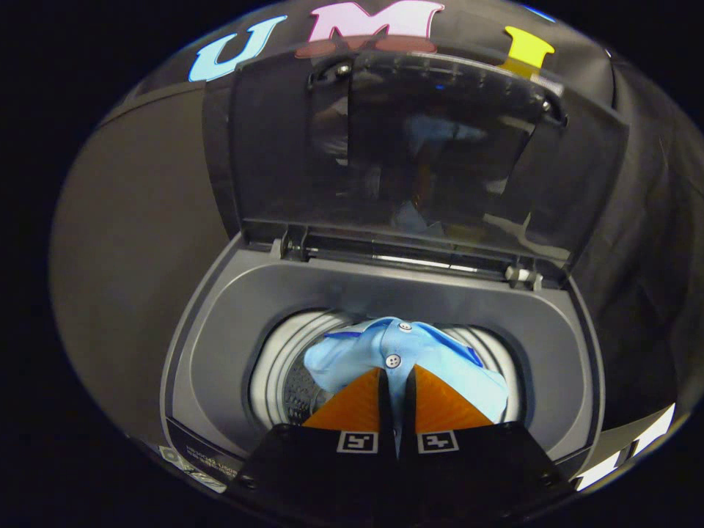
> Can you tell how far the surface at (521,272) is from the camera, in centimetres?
That's 19.1 cm.
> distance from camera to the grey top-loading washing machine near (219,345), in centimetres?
That's 18.5 cm.
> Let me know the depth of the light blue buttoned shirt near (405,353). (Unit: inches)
About 5.3 in.
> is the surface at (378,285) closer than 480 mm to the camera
Yes
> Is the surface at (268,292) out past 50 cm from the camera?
No
